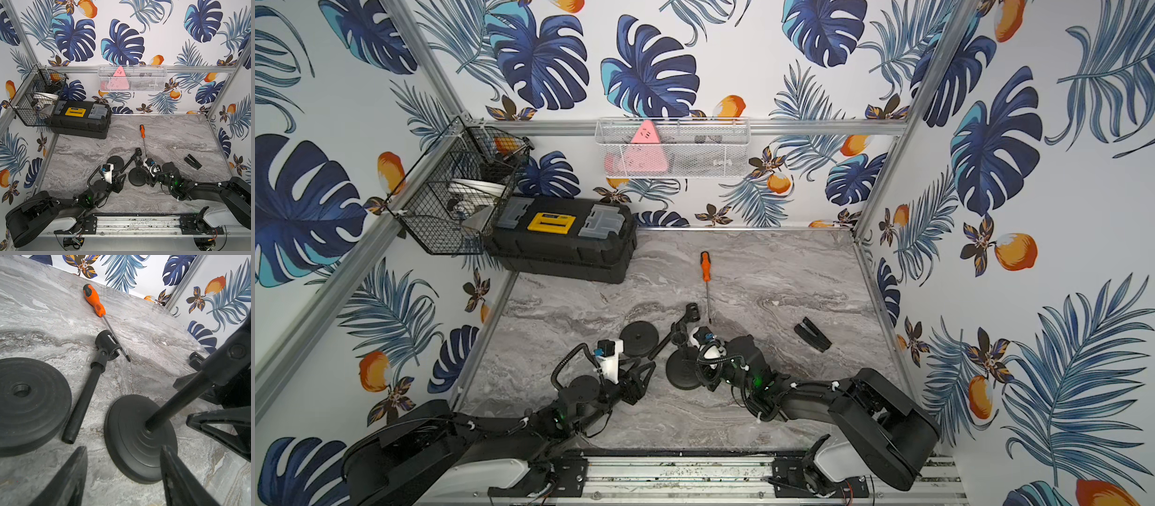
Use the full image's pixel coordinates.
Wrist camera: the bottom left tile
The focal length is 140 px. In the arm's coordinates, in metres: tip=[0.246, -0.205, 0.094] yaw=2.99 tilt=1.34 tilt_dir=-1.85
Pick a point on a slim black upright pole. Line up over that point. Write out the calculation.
Slim black upright pole: pixel (178, 404)
Going straight down, the gripper lands at: (85, 485)
Error right in the picture ≈ 0.059 m
Error up in the picture ≈ 0.051 m
Picture right, in the arm's axes = (cos(yaw), sin(yaw)) = (cos(2.99), sin(2.99)) = (-0.989, 0.151)
Picture up, in the arm's axes = (-sin(yaw), cos(yaw)) = (-0.151, -0.989)
Move = error right · picture right + error up · picture up = 0.059 · (-0.989, 0.151) + 0.051 · (-0.151, -0.989) = (-0.066, -0.042) m
Target = tip + move = (0.246, -0.205) + (-0.066, -0.042) = (0.180, -0.247) m
Distance to move = √((-0.066)² + (-0.042)²) = 0.078 m
Lined up to begin with (within 0.02 m)? 0.078 ≥ 0.02, so no
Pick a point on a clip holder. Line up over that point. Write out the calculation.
Clip holder: pixel (83, 402)
Going straight down, the gripper lands at: (85, 485)
Error right in the picture ≈ -0.024 m
Error up in the picture ≈ 0.076 m
Picture right, in the arm's axes = (cos(yaw), sin(yaw)) = (cos(2.99), sin(2.99)) = (-0.989, 0.151)
Picture up, in the arm's axes = (-sin(yaw), cos(yaw)) = (-0.151, -0.989)
Move = error right · picture right + error up · picture up = -0.024 · (-0.989, 0.151) + 0.076 · (-0.151, -0.989) = (0.012, -0.079) m
Target = tip + move = (0.246, -0.205) + (0.012, -0.079) = (0.258, -0.284) m
Distance to move = √(0.012² + (-0.079)²) = 0.080 m
Lined up to begin with (within 0.02 m)? 0.080 ≥ 0.02, so no
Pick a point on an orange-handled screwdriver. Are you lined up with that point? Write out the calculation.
Orange-handled screwdriver: pixel (94, 300)
Going straight down, the gripper lands at: (85, 485)
Error right in the picture ≈ -0.058 m, after correcting for the viewing angle (in raw pixels, the point is right of the landing spot)
Error up in the picture ≈ 0.358 m
Picture right, in the arm's axes = (cos(yaw), sin(yaw)) = (cos(2.99), sin(2.99)) = (-0.989, 0.151)
Picture up, in the arm's axes = (-sin(yaw), cos(yaw)) = (-0.151, -0.989)
Move = error right · picture right + error up · picture up = -0.058 · (-0.989, 0.151) + 0.358 · (-0.151, -0.989) = (0.003, -0.363) m
Target = tip + move = (0.246, -0.205) + (0.003, -0.363) = (0.249, -0.568) m
Distance to move = √(0.003² + (-0.363)²) = 0.363 m
Lined up (within 0.02 m)? 0.363 ≥ 0.02, so no
